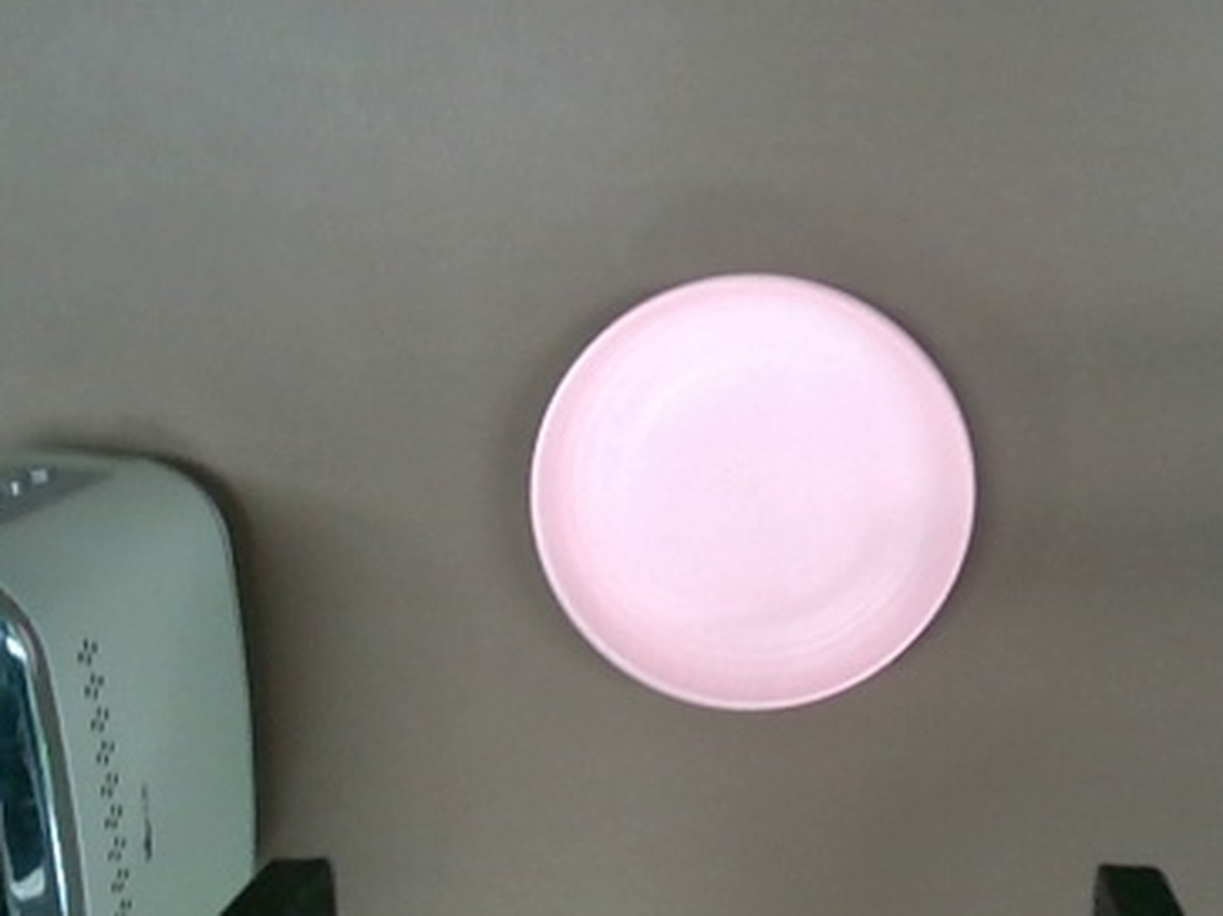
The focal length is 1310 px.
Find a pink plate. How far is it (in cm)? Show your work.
Pixel: (753, 469)
Edge pixels: (534, 493), (971, 493)
Size in pixels = 971 - 534 = 437 px
Actual size ≈ 20.1 cm
Distance = focal length · actual size / size in pixels = 1310 · 20.1 / 437 = 60.3 cm
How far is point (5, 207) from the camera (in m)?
0.581
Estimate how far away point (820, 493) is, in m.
0.611
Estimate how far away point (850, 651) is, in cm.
62.0
